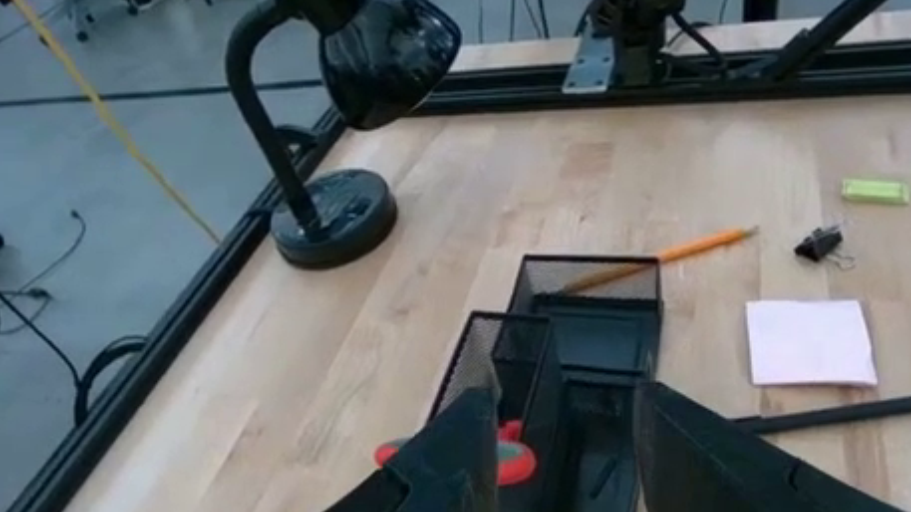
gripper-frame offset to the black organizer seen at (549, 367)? 18 millimetres right / 119 millimetres down / 251 millimetres forward
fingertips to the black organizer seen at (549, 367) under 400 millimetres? Yes
